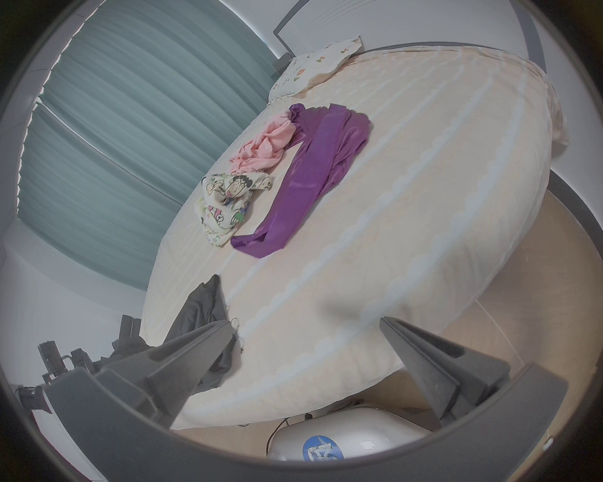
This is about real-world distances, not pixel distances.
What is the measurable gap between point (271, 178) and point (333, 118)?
17.0cm

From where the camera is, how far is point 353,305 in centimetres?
13.9

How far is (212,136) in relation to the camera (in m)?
1.23

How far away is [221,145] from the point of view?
131.9cm

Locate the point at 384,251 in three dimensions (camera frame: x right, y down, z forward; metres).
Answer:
(0.079, 0.009, 0.143)

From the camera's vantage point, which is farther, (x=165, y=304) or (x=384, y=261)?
(x=165, y=304)

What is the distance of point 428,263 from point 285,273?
0.16m

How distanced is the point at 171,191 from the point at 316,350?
6.215 ft

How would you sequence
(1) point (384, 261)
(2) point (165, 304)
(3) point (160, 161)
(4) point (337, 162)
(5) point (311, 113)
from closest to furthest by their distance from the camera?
(1) point (384, 261), (4) point (337, 162), (5) point (311, 113), (2) point (165, 304), (3) point (160, 161)

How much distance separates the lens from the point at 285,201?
0.672 ft

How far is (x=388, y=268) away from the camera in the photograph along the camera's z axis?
135 mm

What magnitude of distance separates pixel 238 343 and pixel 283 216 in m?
0.19

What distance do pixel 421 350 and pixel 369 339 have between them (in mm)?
81

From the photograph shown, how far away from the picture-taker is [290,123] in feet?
1.03

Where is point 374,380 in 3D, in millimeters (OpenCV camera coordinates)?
(64, 122, 108)

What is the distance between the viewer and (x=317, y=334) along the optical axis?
14.6 centimetres

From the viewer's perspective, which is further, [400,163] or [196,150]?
[196,150]

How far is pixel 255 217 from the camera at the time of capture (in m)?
0.31

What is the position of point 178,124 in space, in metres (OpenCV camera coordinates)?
(-1.080, -1.030, 1.025)

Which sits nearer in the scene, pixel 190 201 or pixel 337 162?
pixel 337 162

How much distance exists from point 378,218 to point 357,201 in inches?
1.47

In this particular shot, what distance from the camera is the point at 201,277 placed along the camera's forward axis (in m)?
0.35

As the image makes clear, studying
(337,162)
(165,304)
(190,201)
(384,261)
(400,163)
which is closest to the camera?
(384,261)
